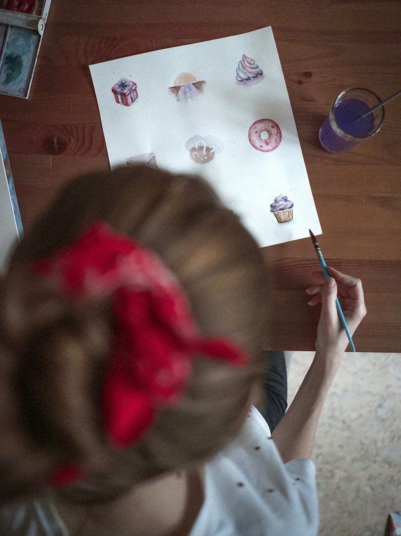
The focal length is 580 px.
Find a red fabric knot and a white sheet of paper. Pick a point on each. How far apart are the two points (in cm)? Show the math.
Red fabric knot: pixel (136, 327), depth ≈ 44.3 cm
White sheet of paper: pixel (213, 126), depth ≈ 77.2 cm
Difference in the image plane ≈ 24.3 cm
Depth difference = 77.2 - 44.3 = 32.9 cm
Total distance = √(difference in the image plane² + depth difference²) = √(24.3² + 32.9²) = 40.9 cm
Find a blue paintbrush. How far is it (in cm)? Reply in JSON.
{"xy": [326, 276], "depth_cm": 73.8}
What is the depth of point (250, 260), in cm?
52.3
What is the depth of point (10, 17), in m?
0.758
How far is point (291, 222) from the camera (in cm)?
76.1
